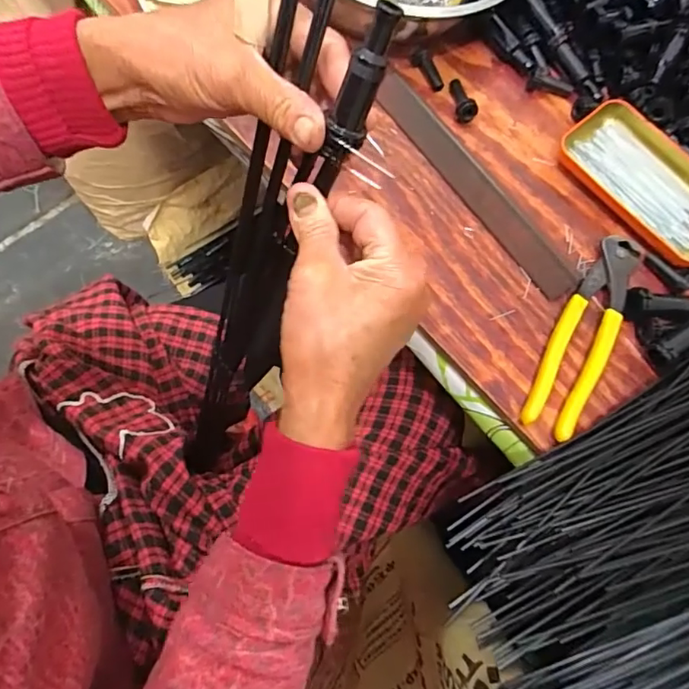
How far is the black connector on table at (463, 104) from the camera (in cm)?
44.5
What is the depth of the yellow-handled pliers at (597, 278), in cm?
38.8
